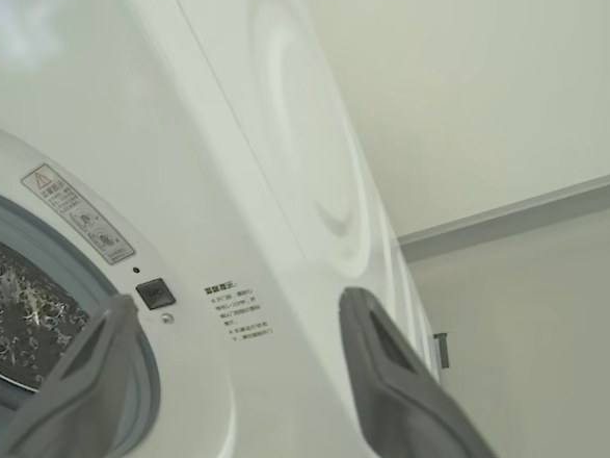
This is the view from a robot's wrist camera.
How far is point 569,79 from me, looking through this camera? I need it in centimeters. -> 83.2 cm.
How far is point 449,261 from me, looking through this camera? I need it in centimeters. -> 100.3 cm.
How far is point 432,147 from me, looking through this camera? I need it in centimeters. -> 89.8 cm.
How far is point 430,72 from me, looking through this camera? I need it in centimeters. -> 83.6 cm.
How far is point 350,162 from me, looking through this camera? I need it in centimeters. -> 52.9 cm.
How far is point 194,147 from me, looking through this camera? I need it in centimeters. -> 25.1 cm.
